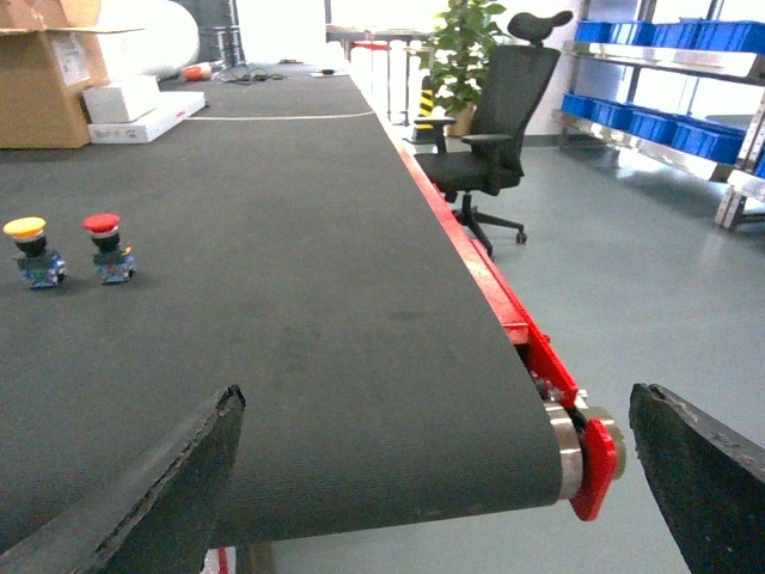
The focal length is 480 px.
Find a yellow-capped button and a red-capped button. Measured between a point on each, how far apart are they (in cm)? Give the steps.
Yellow-capped button: pixel (25, 227), depth ≈ 53.5 cm
Red-capped button: pixel (102, 221), depth ≈ 55.0 cm
Difference in the image plane ≈ 7.6 cm
Depth difference = 55.0 - 53.5 = 1.5 cm
Straight-line distance = sqrt(difference in the image plane^2 + depth difference^2) = sqrt(7.6^2 + 1.5^2) = 7.7 cm
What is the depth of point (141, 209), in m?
0.81
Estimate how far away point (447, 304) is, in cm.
55.6
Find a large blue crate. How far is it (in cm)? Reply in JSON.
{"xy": [721, 36], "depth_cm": 259.6}
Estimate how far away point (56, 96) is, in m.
1.07
